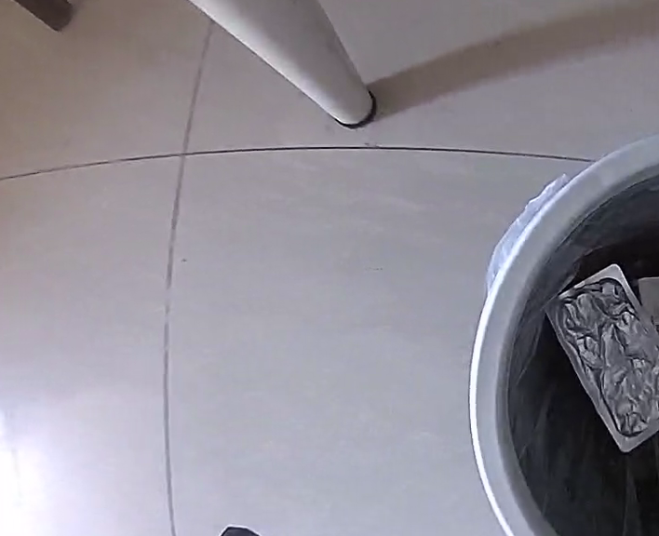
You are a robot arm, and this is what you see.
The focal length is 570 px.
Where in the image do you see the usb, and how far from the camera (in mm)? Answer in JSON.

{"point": null, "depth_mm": null}

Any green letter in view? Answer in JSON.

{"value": false}

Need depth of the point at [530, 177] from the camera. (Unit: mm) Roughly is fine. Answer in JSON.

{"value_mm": 492}

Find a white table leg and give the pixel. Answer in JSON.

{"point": [273, 5]}

